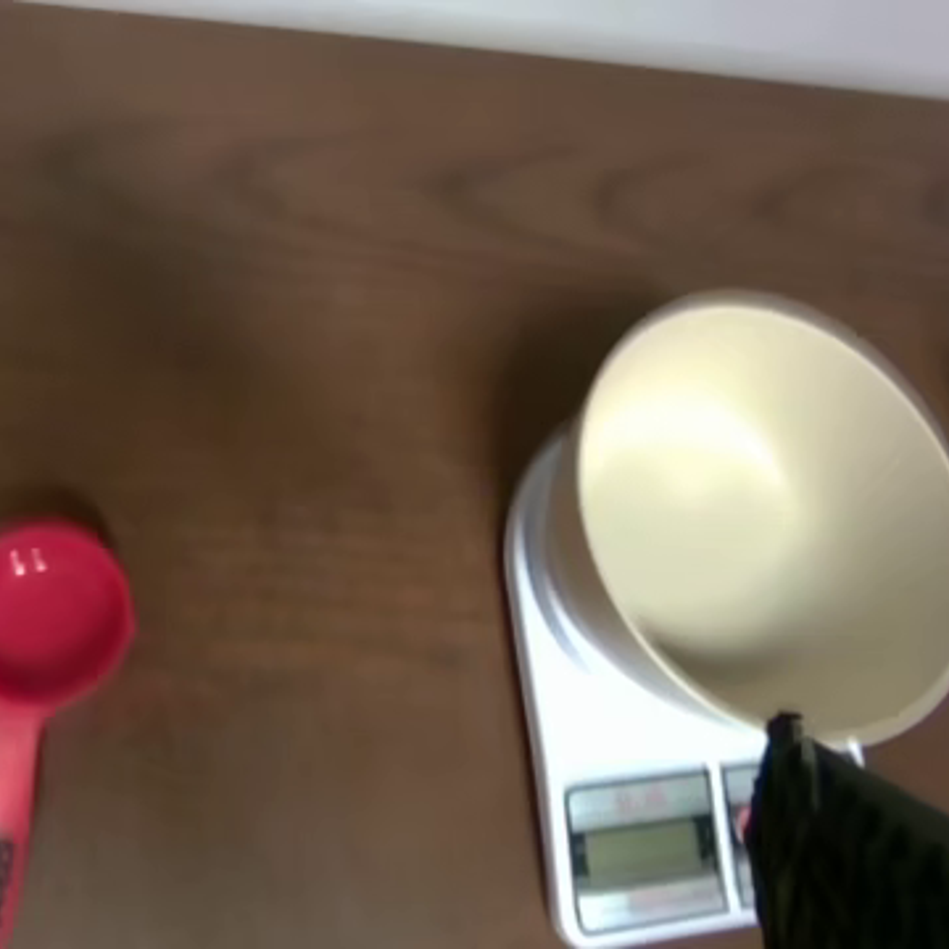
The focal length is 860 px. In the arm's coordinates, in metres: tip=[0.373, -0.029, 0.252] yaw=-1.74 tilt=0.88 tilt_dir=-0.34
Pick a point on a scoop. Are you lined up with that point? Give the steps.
Scoop: pixel (38, 610)
Spot straight below the gripper: (211, 825)
Offset right in the image ≈ -0.073 m
Offset up in the image ≈ 0.076 m
Image right, in the arm's axes = (cos(yaw), sin(yaw)) = (cos(-1.74), sin(-1.74)) = (-0.168, -0.986)
Image up, in the arm's axes = (-sin(yaw), cos(yaw)) = (0.986, -0.168)
Move = offset right × image right + offset up × image up = -0.073 × (-0.168, -0.986) + 0.076 × (0.986, -0.168) = (0.087, 0.059) m
Goal = tip + move = (0.373, -0.029) + (0.087, 0.059) = (0.460, 0.030) m
Length of the move = √(0.087² + 0.059²) = 0.105 m
Lined up (within 0.02 m)? 0.105 ≥ 0.02, so no
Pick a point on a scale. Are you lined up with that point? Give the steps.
Scale: pixel (647, 768)
Spot straight below the gripper: (211, 825)
Offset right in the image ≈ 0.174 m
Offset up in the image ≈ 0.024 m
Image right, in the arm's axes = (cos(yaw), sin(yaw)) = (cos(-1.74), sin(-1.74)) = (-0.168, -0.986)
Image up, in the arm's axes = (-sin(yaw), cos(yaw)) = (0.986, -0.168)
Move = offset right × image right + offset up × image up = 0.174 × (-0.168, -0.986) + 0.024 × (0.986, -0.168) = (-0.006, -0.176) m
Goal = tip + move = (0.373, -0.029) + (-0.006, -0.176) = (0.367, -0.205) m
Length of the move = √((-0.006)² + (-0.176)²) = 0.176 m
Lined up (within 0.02 m)? 0.176 ≥ 0.02, so no
